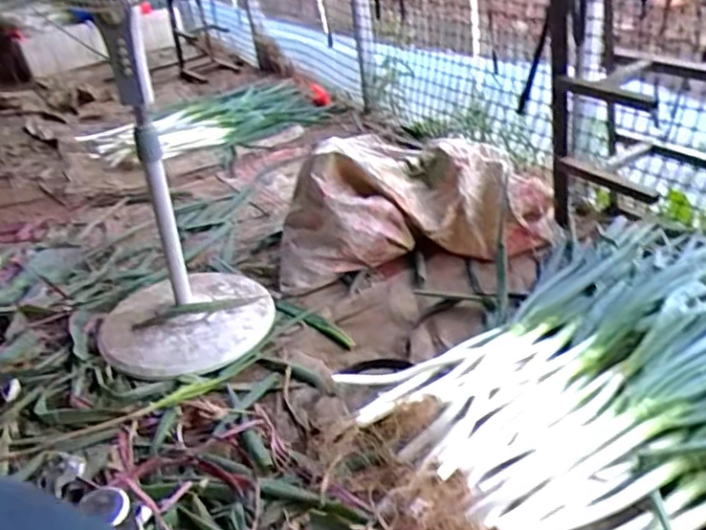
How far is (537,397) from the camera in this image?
3.453 ft

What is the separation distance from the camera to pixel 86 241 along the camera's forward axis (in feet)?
4.09

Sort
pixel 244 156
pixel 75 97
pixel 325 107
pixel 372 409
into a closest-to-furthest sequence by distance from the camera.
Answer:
pixel 372 409
pixel 75 97
pixel 244 156
pixel 325 107

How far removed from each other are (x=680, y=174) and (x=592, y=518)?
0.83 meters

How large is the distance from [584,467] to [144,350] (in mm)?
731

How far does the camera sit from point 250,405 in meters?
1.05

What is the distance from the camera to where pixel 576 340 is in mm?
1135

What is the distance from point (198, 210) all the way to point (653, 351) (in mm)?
955

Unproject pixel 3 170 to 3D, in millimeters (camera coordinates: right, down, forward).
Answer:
(-690, -186, 1243)

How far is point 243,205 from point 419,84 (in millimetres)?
559

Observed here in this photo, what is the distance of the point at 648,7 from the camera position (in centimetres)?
119.4

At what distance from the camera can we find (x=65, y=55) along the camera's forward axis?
1277 mm

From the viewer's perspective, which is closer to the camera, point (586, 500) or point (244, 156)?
point (586, 500)

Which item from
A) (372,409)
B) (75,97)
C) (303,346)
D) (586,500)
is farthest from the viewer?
(75,97)

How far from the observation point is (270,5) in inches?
60.21

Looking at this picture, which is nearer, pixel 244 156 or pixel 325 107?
pixel 244 156

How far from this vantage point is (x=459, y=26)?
146.2cm

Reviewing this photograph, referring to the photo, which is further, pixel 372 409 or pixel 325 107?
pixel 325 107

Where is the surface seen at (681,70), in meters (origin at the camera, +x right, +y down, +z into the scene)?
(0.616, -0.365, 1.181)

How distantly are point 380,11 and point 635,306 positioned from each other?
32.84 inches

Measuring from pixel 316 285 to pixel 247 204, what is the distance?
28.1 centimetres

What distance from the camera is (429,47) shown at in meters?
1.52

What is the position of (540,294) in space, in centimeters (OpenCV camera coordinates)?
(36.1, 5.6, 121.7)
